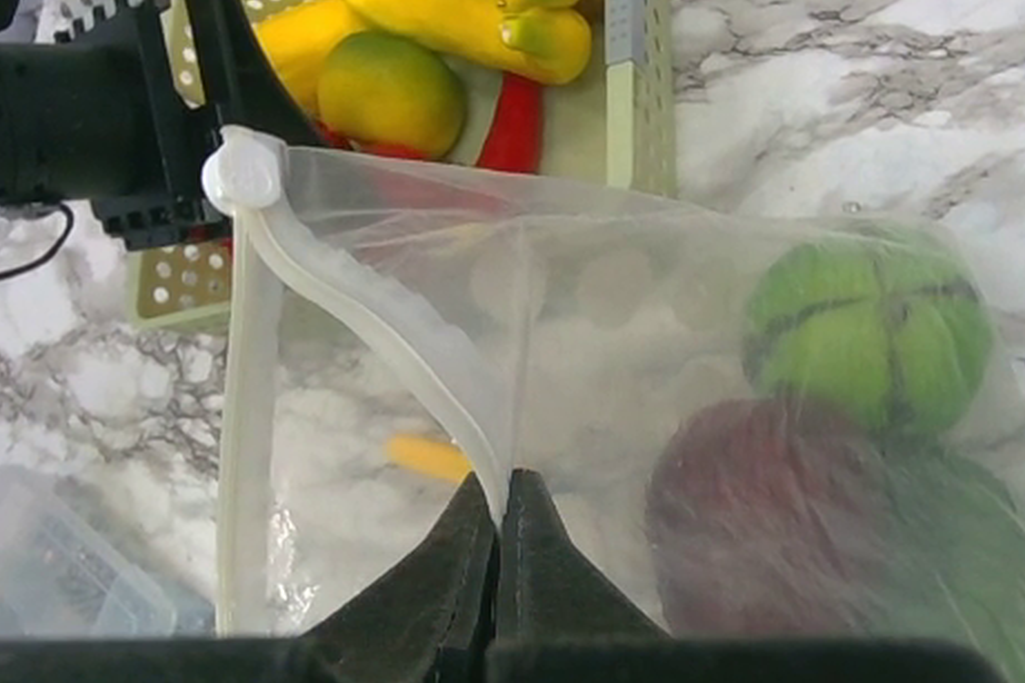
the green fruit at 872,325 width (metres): 0.09
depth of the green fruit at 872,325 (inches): 12
